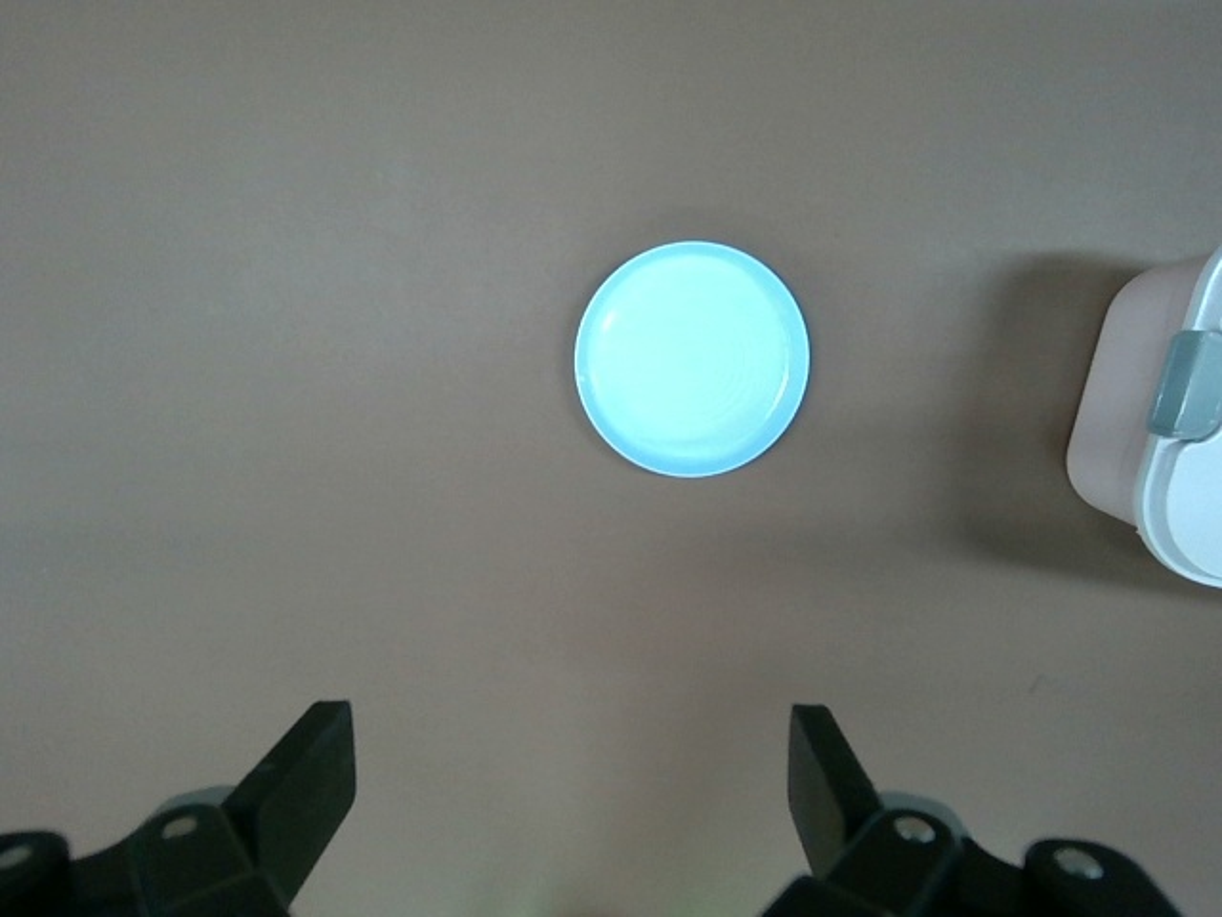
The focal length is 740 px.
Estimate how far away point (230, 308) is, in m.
0.614
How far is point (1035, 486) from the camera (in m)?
0.614
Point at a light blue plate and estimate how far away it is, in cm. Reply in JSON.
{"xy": [694, 348], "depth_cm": 59.9}
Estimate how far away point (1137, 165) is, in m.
0.571
